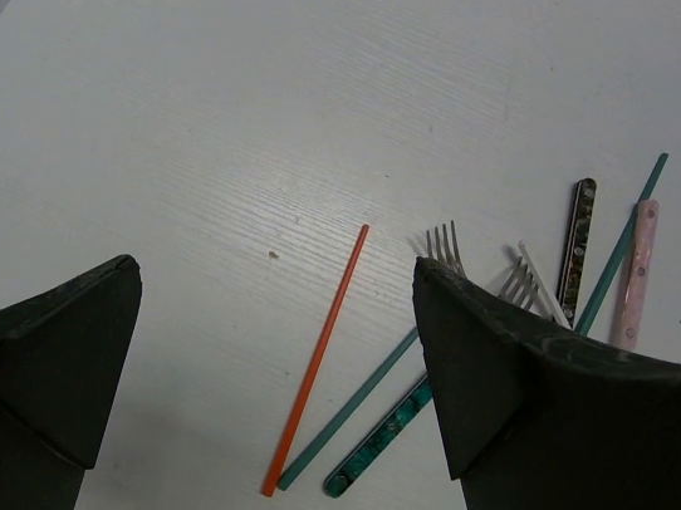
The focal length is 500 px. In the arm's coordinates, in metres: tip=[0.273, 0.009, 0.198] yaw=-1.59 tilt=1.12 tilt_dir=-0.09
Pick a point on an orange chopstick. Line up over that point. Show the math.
Orange chopstick: pixel (318, 353)
Going straight down, the gripper lands at: (242, 302)
Gap right in the image ≈ 0.052 m
Gap up in the image ≈ -0.033 m
Image right, in the arm's axes = (cos(yaw), sin(yaw)) = (cos(-1.59), sin(-1.59)) = (-0.019, -1.000)
Image up, in the arm's axes = (-sin(yaw), cos(yaw)) = (1.000, -0.019)
Move = gap right × image right + gap up × image up = 0.052 × (-0.019, -1.000) + (-0.033) × (1.000, -0.019) = (-0.034, -0.051) m
Target = tip + move = (0.273, 0.009) + (-0.034, -0.051) = (0.239, -0.042) m
Length of the move = √((-0.034)² + (-0.051)²) = 0.061 m
Lined up before moving (within 0.02 m)? 0.061 ≥ 0.02, so no
